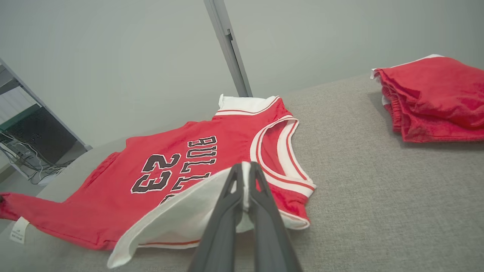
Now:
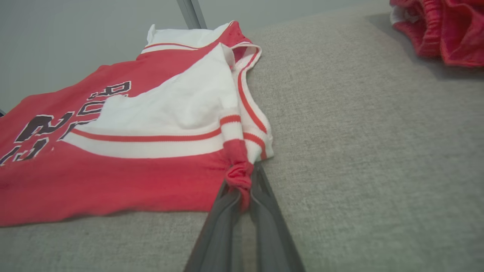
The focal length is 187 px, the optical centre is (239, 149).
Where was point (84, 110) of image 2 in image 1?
[190, 154]
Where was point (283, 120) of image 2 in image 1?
[314, 169]
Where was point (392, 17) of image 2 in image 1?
[383, 100]
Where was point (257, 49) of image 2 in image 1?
[296, 120]
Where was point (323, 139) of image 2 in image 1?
[335, 180]
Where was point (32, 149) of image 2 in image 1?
[161, 177]
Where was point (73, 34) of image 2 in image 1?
[147, 87]
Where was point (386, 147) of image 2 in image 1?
[366, 185]
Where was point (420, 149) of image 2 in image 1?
[382, 187]
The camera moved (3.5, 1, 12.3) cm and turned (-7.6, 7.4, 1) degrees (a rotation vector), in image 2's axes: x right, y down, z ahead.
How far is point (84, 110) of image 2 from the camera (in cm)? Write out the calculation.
Same point in image 1: (190, 154)
Lens distortion: small
With the camera's turn undone = (190, 154) rotated by (7.6, -7.4, -1) degrees = (163, 130)
Shift in x = 163 - 84 = 79 px
Pixels from centre = 163 - 239 = -76 px
Depth = (focal length × move right - pixels from centre × move ahead) / shift = (187 × 3.5 - (-76) × 12.3) / 79 = (654.5 - (-934.8)) / 79 = 1589.3 / 79 = 20.1 cm
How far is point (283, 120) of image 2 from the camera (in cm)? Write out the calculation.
Same point in image 1: (314, 169)
Lens distortion: small
With the camera's turn undone = (314, 169) rotated by (7.6, -7.4, -1) degrees = (287, 143)
Shift in y = 143 - 120 = 23 px
Pixels from centre = 143 - 149 = -6 px
Depth = (focal length × move down - pixels from centre × move ahead) / shift = (187 × 1 - (-6) × 12.3) / 23 = (187 - (-73.8)) / 23 = 260.8 / 23 = 11.3 cm
